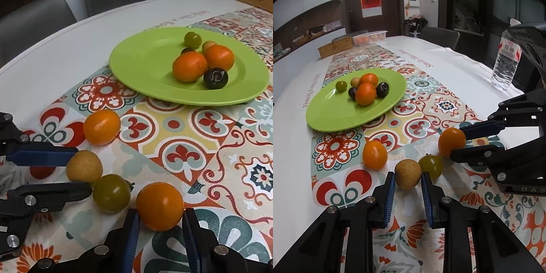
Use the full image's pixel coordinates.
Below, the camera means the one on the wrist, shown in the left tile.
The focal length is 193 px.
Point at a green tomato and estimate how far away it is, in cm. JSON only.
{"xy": [112, 193], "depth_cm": 12.8}
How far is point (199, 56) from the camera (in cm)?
18.9
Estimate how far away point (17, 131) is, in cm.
11.3
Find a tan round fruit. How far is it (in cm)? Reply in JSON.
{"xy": [84, 166], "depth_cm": 13.0}
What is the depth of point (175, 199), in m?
0.113
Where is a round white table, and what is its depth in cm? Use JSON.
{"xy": [39, 78], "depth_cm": 25.1}
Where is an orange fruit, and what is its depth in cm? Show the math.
Pixel: (159, 206)
Endpoints: (151, 183), (170, 229)
Size in pixels = sqrt((170 - 151)^2 + (229 - 183)^2) = 50 px
Real size: about 3.0 cm
Distance from the camera = focal length * real size / size in pixels = 193 * 3.0 / 50 = 11.6 cm
